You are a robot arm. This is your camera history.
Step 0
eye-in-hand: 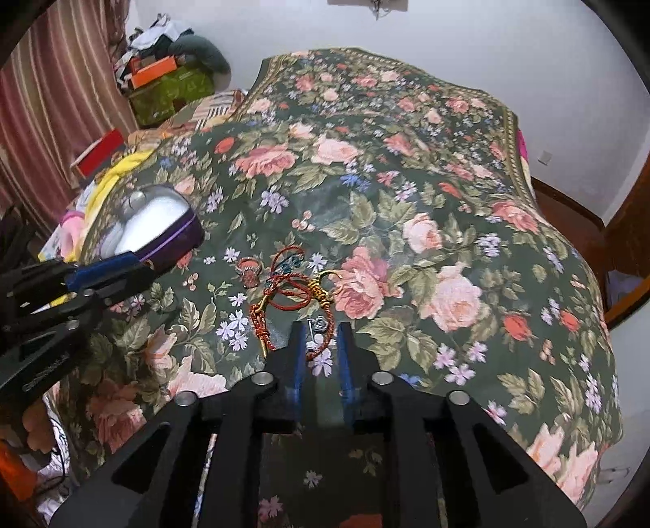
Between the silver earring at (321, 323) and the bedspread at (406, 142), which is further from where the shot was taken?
the bedspread

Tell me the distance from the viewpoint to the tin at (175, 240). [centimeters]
18.6 centimetres

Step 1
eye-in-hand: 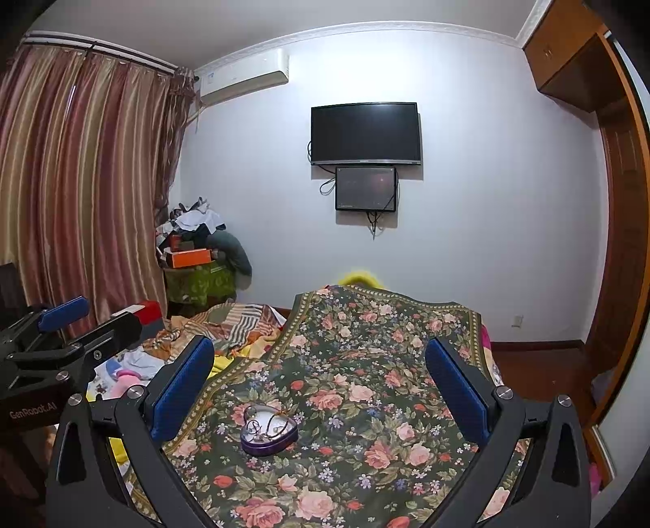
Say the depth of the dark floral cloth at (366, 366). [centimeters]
60.9 centimetres

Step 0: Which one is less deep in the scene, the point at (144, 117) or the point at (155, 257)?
the point at (155, 257)

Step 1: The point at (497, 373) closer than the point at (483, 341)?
yes

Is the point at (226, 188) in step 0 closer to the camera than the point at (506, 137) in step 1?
yes

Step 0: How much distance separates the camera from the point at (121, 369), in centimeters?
13.4 centimetres

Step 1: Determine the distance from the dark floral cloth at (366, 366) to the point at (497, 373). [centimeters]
54.2 centimetres

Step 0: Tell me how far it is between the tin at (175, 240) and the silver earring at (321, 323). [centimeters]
13.8 centimetres

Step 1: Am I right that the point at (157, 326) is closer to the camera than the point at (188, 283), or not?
yes

